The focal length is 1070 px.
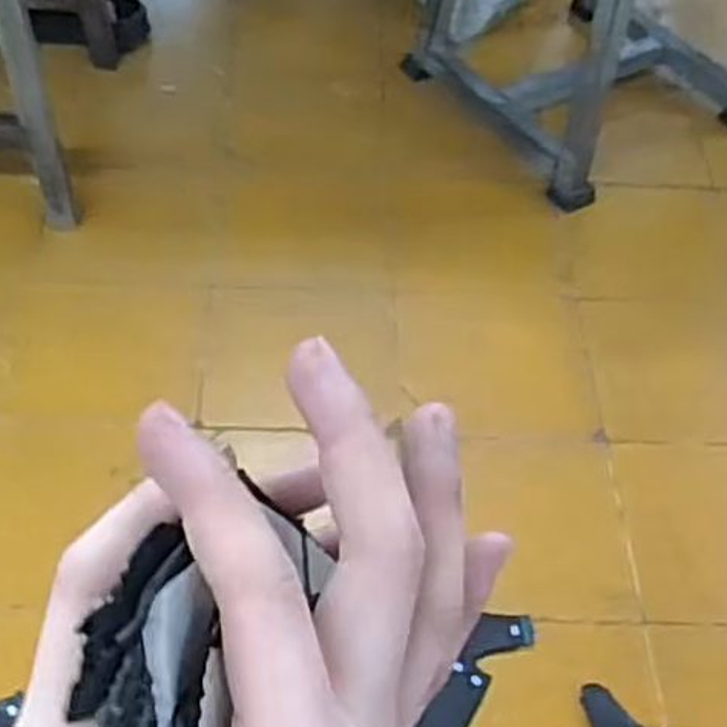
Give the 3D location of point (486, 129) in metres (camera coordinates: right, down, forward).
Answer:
(0.146, -0.279, 1.314)

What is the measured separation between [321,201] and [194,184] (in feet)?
0.49

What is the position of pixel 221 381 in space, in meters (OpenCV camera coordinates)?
(-0.143, 0.019, 1.059)

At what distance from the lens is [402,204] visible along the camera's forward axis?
1.23 metres

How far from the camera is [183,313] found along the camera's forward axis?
112.3 centimetres

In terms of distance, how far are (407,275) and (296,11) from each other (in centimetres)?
54.0

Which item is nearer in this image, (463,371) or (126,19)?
(463,371)

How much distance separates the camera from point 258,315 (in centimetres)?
112.4

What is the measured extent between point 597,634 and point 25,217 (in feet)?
2.44

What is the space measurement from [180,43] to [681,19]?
880 mm

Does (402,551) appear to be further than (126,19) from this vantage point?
No

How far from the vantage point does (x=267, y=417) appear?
1013 mm

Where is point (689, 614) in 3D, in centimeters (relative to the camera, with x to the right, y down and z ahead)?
(27.4, 21.4, 91.4)

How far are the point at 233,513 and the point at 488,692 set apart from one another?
0.71m

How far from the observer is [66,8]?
51.98 inches

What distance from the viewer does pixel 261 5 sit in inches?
59.95

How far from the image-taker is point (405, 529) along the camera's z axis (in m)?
0.22

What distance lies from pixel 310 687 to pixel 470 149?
1.14 m

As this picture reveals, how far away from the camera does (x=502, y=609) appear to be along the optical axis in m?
0.91

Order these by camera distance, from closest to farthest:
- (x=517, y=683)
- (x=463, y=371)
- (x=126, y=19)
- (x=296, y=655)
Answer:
(x=296, y=655) → (x=517, y=683) → (x=463, y=371) → (x=126, y=19)

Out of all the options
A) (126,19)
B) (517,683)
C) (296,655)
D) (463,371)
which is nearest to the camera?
(296,655)

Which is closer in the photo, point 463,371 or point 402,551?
point 402,551

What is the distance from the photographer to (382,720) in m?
0.22
